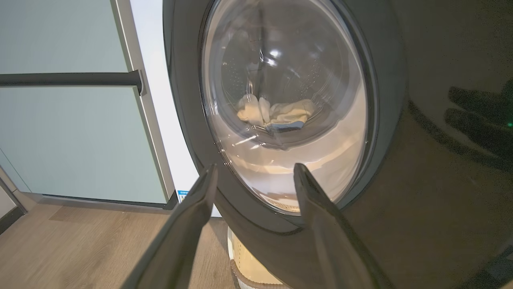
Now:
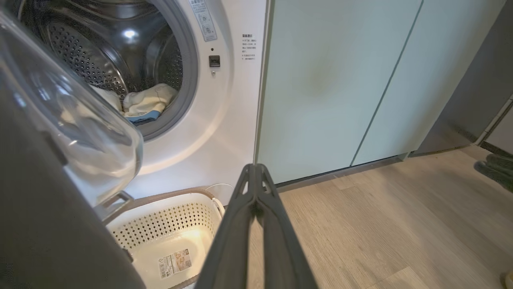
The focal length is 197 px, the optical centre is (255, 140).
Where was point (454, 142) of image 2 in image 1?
out of view
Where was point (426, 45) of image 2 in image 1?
out of view
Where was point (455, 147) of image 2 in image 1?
out of view
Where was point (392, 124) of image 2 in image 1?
out of view
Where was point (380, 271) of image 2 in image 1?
out of view
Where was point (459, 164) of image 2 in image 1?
out of view
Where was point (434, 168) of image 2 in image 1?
out of view
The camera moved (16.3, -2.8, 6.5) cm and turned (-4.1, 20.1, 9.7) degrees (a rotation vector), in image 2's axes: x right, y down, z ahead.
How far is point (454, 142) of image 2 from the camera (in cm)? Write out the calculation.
Same point in image 1: out of view, so can't triangulate
Estimated depth ≈ 104.7 cm
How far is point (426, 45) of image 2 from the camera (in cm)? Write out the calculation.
Same point in image 1: out of view, so can't triangulate
Estimated depth ≈ 55.8 cm
